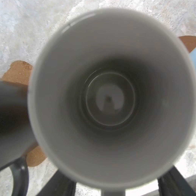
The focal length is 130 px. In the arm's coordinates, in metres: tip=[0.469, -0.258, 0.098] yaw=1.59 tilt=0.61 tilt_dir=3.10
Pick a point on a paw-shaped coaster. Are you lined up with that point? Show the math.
Paw-shaped coaster: pixel (18, 72)
Where the gripper would land, going straight down: (114, 159)
Error right in the picture ≈ -0.122 m
Error up in the picture ≈ 0.079 m
Picture right, in the arm's axes = (cos(yaw), sin(yaw)) = (cos(1.59), sin(1.59)) = (-0.019, 1.000)
Picture up, in the arm's axes = (-sin(yaw), cos(yaw)) = (-1.000, -0.019)
Move = error right · picture right + error up · picture up = -0.122 · (-0.019, 1.000) + 0.079 · (-1.000, -0.019) = (-0.077, -0.124) m
Goal = tip + move = (0.469, -0.258) + (-0.077, -0.124) = (0.392, -0.382) m
Distance to move = √((-0.077)² + (-0.124)²) = 0.146 m
Lined up (within 0.02 m)? 0.146 ≥ 0.02, so no
